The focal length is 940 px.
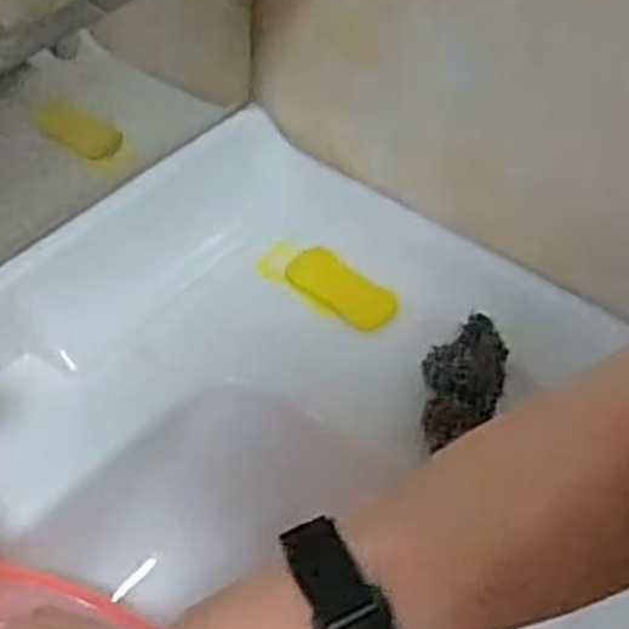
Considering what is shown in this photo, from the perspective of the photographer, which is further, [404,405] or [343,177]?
[343,177]

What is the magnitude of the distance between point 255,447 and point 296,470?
29mm

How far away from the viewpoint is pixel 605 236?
610 millimetres

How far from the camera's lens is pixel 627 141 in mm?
561

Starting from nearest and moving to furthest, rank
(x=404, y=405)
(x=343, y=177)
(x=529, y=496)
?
(x=529, y=496) → (x=404, y=405) → (x=343, y=177)

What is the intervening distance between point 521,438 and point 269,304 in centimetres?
33.6

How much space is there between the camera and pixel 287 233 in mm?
698

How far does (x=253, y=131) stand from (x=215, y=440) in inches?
10.07

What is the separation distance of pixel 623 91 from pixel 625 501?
0.275m

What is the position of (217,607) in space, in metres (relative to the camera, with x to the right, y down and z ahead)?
(-0.040, 0.119, 0.378)

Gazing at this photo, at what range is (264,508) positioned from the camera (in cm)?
59.6

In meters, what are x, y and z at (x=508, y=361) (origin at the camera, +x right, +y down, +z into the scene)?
(0.116, 0.030, 0.613)

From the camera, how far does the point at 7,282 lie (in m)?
0.608

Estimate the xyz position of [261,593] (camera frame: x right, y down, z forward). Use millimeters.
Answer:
(-22, 113, 381)

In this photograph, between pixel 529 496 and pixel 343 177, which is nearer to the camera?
pixel 529 496

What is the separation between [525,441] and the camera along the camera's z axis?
0.358 m

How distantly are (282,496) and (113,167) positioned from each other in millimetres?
345

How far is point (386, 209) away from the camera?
0.704 meters

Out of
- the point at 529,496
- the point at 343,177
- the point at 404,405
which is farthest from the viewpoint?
the point at 343,177

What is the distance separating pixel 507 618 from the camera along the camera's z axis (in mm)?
355

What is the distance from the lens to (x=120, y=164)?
2.599ft

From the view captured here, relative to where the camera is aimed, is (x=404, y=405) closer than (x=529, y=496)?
No

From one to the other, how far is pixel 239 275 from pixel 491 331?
17.7 centimetres
